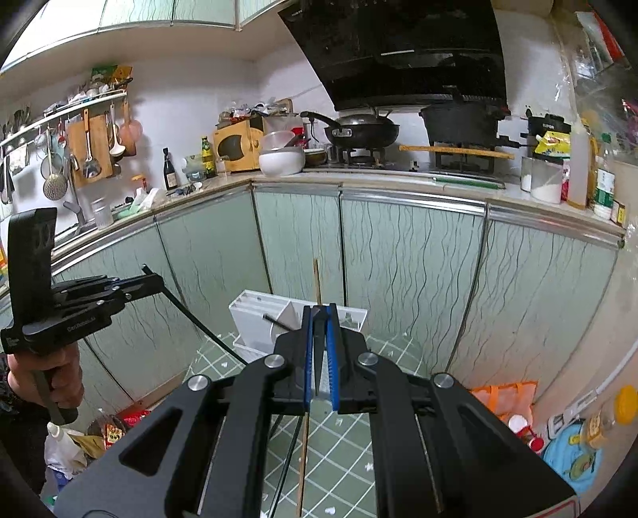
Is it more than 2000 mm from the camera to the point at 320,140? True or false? False
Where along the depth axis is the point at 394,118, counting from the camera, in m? About 1.038 m
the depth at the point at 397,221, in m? About 0.666 m
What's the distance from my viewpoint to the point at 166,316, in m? About 0.809 m
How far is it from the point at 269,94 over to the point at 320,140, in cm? About 56.4 cm
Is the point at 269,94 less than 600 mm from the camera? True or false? False
